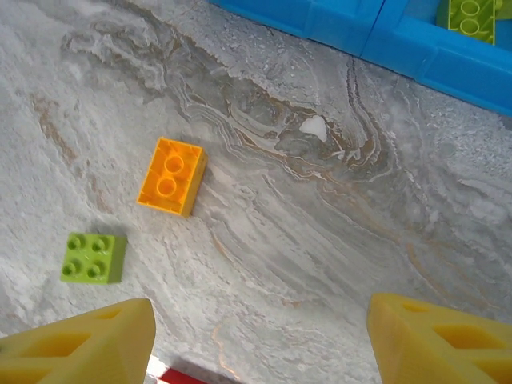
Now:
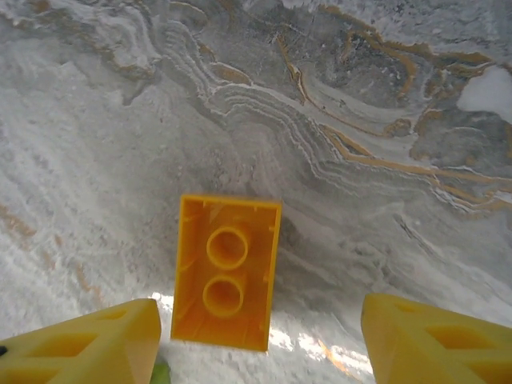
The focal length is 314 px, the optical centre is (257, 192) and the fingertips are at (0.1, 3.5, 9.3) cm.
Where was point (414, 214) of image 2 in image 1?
[272, 176]
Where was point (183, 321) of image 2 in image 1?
[144, 197]
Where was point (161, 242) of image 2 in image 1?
[142, 171]
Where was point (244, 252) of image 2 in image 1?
[181, 166]
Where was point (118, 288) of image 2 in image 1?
[112, 192]
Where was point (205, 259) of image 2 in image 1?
[162, 168]
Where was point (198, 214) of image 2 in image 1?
[164, 147]
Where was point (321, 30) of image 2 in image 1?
[243, 88]
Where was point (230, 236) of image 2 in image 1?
[176, 159]
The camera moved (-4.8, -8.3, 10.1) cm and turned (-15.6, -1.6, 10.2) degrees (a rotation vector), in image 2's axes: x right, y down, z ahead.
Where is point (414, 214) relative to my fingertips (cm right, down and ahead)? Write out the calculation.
Same point in image 1: (272, 176)
Lens distortion: small
With the camera's turn undone = (272, 176) rotated by (15.6, 1.6, -10.2) degrees = (271, 84)
Shift in x = 271 - 414 = -143 px
Pixels from centre = 271 - 257 = 14 px
Depth = (focal length * move right - pixels from centre * move ahead) / shift = (314 * (-4.8) - 14 * 10.1) / (-143) = (-1507.2 - 141.4) / (-143) = -1648.6 / (-143) = 11.5 cm
Right of the camera = (x - centre x) * depth / focal length = (414 - 257) * 11.5 / 314 = 5.8 cm
Down from the camera = (y - centre y) * depth / focal length = (214 - 192) * 11.5 / 314 = 0.8 cm
Offset = (right, down, depth) - fingertips = (5.8, 0.8, 11.5) - (0.1, 3.5, 9.3) = (5.7, -2.7, 2.2) cm
Would the fingertips close on that exact spot? no
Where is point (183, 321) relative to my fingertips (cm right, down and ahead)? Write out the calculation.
Same point in image 1: (144, 197)
Lens distortion: small
With the camera's turn undone = (144, 197) rotated by (15.6, 1.6, -10.2) degrees = (146, 130)
Shift in y = 130 - 321 = -191 px
Pixels from centre = 130 - 192 = -62 px
Depth = (focal length * move down - pixels from centre * move ahead) / shift = (314 * (-8.3) - (-62) * 10.1) / (-191) = (-2606.2 - (-626.2)) / (-191) = -1980 / (-191) = 10.4 cm
Right of the camera = (x - centre x) * depth / focal length = (183 - 257) * 10.4 / 314 = -2.5 cm
Down from the camera = (y - centre y) * depth / focal length = (321 - 192) * 10.4 / 314 = 4.3 cm
Offset = (right, down, depth) - fingertips = (-2.5, 4.3, 10.4) - (0.1, 3.5, 9.3) = (-2.6, 0.8, 1.1) cm
Would the fingertips close on that exact spot? maybe
